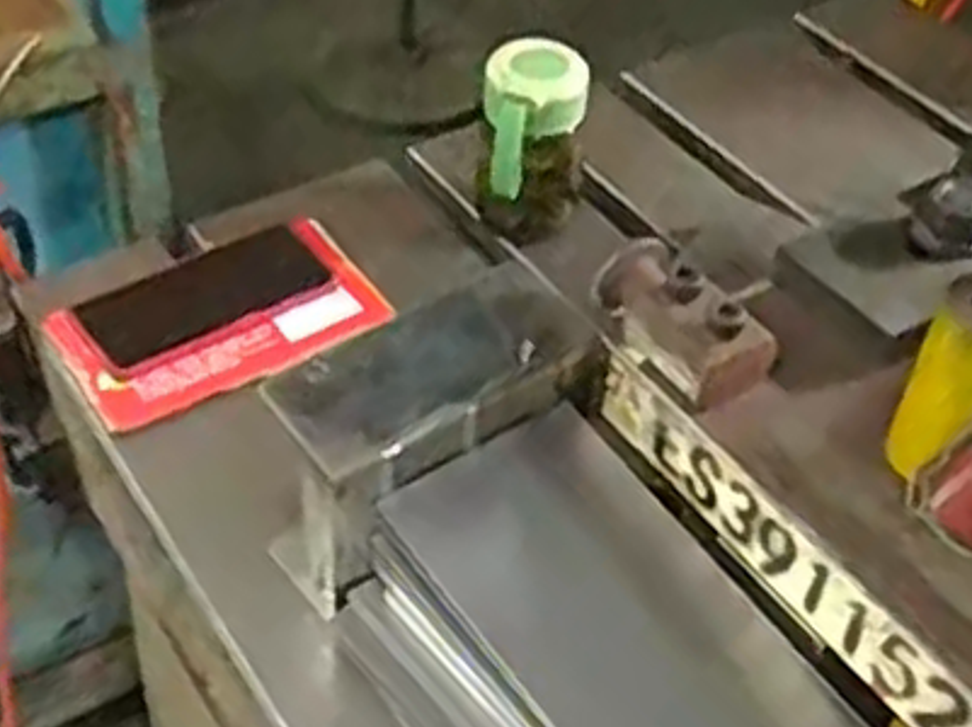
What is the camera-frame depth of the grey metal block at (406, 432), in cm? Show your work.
Opposite edges: (271, 554), (561, 295)
True size parallel to the image plane ≈ 20.3 cm
Size in pixels = √((561 − 271)² + (554 − 295)²) = 389 px
Focal length ≈ 1360 px
Depth = focal length × true size / size in pixels = 1360 × 20.3 / 389 = 71.0 cm
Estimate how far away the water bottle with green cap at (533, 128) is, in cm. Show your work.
Opposite edges: (537, 36), (525, 243)
True size parallel to the image plane ≈ 13.8 cm
Size in pixels = √((537 − 525)² + (243 − 36)²) = 207 px
Depth = focal length × true size / size in pixels = 1360 × 13.8 / 207 = 90.7 cm
